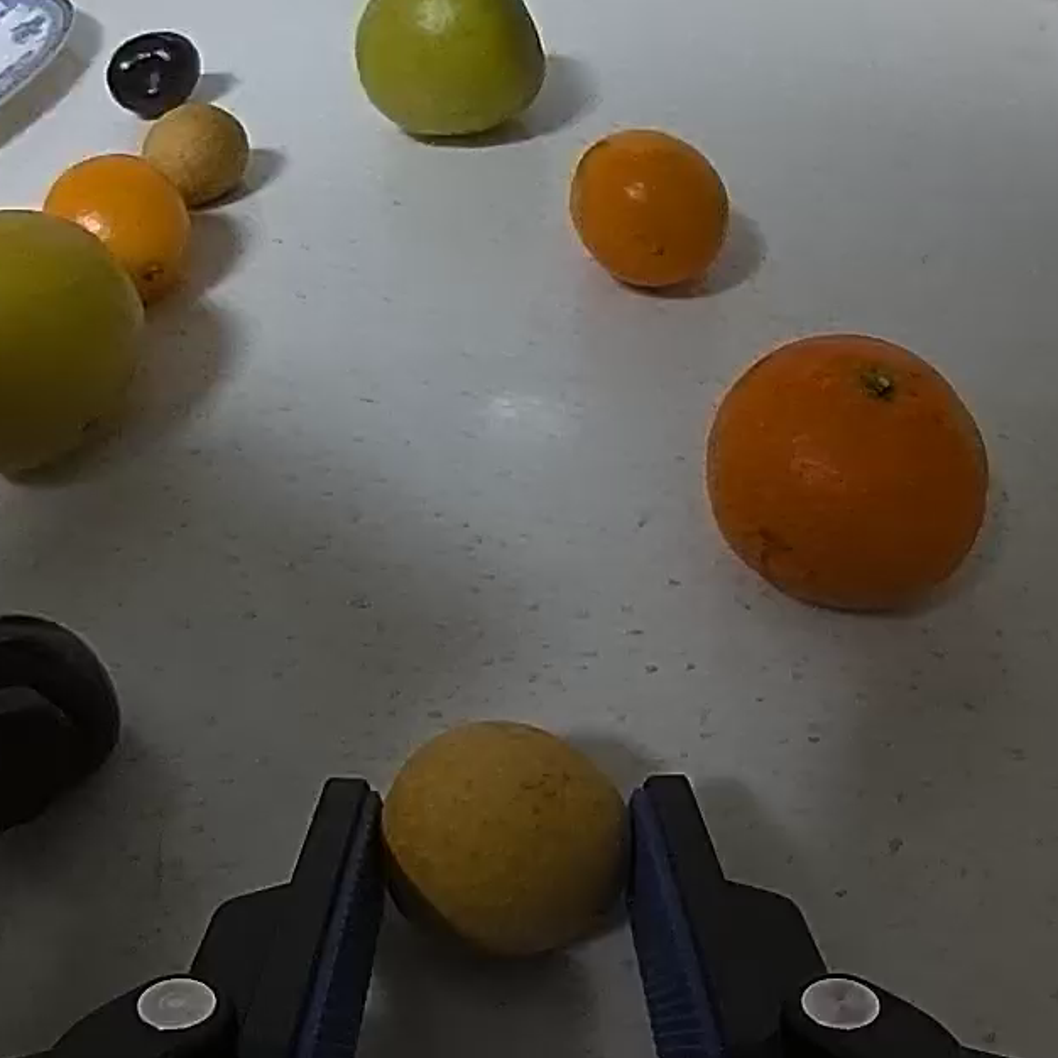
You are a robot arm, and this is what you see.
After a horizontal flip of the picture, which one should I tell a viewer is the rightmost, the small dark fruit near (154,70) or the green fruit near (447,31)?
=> the small dark fruit
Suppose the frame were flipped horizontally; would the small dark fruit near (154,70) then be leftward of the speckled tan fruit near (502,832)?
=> no
